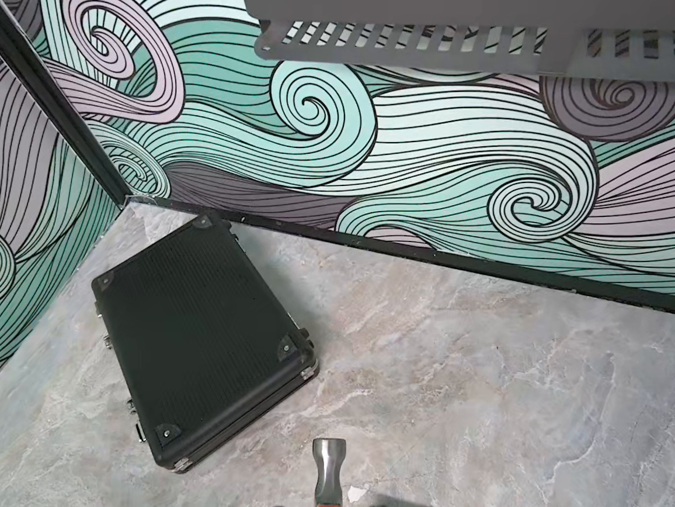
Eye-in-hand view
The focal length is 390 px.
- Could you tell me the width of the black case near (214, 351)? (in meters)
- About 0.206 meters.
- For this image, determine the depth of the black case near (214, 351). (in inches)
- About 19.2 inches.
